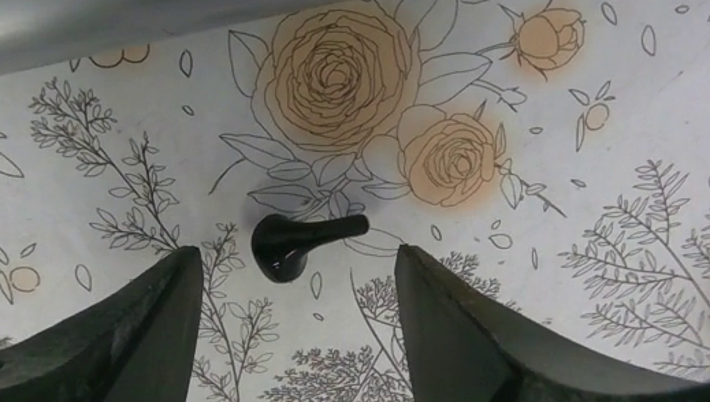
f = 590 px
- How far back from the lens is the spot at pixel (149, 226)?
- 145 mm
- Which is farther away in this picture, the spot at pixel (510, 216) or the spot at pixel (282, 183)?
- The spot at pixel (510, 216)
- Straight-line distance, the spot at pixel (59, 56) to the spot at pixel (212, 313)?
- 86 mm
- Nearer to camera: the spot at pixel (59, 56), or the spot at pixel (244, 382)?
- The spot at pixel (59, 56)
